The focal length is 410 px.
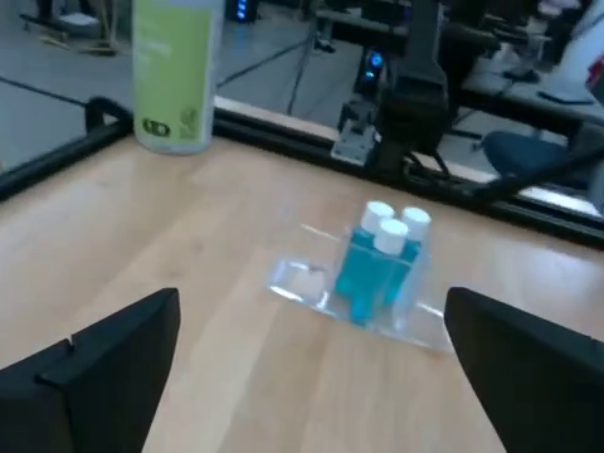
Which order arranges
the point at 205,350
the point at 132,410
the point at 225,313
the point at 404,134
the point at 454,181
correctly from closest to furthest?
the point at 132,410 → the point at 205,350 → the point at 225,313 → the point at 404,134 → the point at 454,181

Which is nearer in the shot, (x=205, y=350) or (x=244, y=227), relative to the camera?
(x=205, y=350)

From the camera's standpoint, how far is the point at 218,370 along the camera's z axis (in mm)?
285

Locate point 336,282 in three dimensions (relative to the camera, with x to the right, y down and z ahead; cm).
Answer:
(3.0, 5.0, 36.9)

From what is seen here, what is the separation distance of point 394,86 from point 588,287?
331 millimetres

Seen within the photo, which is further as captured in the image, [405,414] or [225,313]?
[225,313]

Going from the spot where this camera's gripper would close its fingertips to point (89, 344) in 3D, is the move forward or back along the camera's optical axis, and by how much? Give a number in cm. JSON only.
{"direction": "back", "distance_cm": 3.9}

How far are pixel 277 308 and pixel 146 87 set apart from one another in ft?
1.100

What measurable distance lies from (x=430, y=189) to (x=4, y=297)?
0.514m

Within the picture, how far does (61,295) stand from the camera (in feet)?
1.005

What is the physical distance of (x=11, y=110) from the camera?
8.006 feet

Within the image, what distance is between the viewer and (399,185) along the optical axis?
1.949ft

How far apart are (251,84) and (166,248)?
3659mm

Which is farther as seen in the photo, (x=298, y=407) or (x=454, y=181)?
(x=454, y=181)

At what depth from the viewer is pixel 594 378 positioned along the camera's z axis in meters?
0.066

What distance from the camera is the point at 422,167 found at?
2.003 feet

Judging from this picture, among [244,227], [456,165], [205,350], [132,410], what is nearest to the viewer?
[132,410]

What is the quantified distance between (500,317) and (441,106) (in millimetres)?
492

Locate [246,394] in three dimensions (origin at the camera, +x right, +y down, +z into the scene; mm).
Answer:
(-38, 115, 274)

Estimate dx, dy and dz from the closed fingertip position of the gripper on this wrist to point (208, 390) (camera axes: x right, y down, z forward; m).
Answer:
(-0.066, 0.091, 0.161)

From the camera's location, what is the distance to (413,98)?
53.0 centimetres

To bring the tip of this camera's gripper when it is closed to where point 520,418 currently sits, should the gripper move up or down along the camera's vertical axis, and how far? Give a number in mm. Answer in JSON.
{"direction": "down", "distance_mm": 17}

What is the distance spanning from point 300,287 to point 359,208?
0.613 feet

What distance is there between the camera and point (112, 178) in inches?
18.30

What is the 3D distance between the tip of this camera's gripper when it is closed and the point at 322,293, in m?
0.272

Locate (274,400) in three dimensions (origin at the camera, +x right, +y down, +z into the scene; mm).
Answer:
(-19, 119, 276)

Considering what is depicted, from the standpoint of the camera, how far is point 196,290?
0.346m
